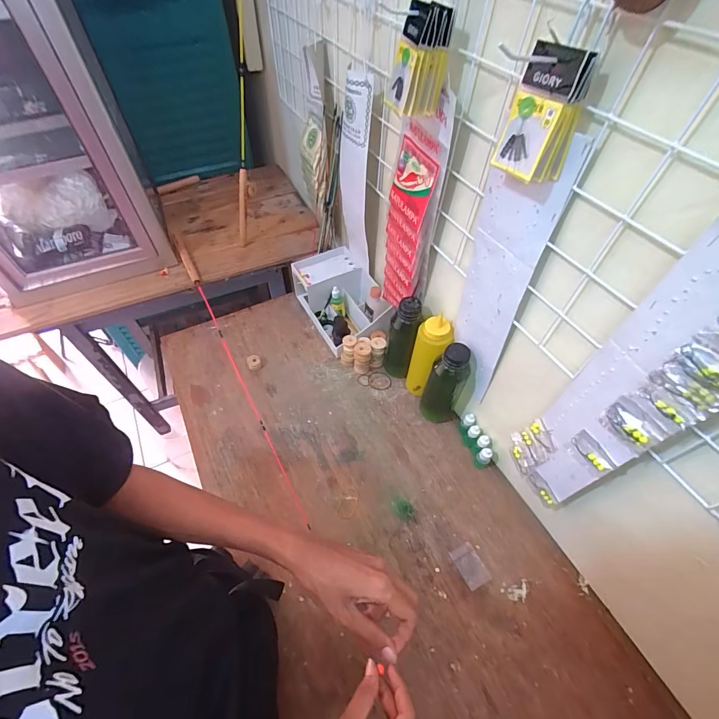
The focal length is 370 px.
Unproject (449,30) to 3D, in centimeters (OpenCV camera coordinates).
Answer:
(9.6, -36.1, 42.9)

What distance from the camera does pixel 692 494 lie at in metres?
0.38

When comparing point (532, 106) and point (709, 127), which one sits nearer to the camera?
point (709, 127)

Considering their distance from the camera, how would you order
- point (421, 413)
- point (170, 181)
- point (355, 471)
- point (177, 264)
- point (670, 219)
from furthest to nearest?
point (170, 181) → point (177, 264) → point (421, 413) → point (355, 471) → point (670, 219)

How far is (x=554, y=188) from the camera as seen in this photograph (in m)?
0.39

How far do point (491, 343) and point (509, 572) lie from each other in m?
0.36

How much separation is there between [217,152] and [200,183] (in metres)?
0.11

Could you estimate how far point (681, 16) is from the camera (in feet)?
0.92

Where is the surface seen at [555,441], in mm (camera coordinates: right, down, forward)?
(253, 108, 499)

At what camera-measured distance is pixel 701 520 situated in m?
0.39

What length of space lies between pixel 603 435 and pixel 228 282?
796 millimetres

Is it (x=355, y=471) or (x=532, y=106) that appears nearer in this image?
(x=532, y=106)

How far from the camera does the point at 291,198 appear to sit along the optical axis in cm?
105.7

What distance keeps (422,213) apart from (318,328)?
37.9 centimetres

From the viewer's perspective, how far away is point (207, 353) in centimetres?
82.2

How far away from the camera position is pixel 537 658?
20.24 inches

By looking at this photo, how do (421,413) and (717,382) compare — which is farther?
(421,413)

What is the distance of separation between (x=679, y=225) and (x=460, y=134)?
27.6 cm

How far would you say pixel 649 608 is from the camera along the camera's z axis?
0.51 meters

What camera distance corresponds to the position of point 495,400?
0.64 meters

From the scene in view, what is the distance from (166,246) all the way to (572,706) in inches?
42.44

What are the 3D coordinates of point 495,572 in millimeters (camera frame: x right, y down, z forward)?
(207, 331, 577)

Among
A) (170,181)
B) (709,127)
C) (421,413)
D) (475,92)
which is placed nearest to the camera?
(709,127)
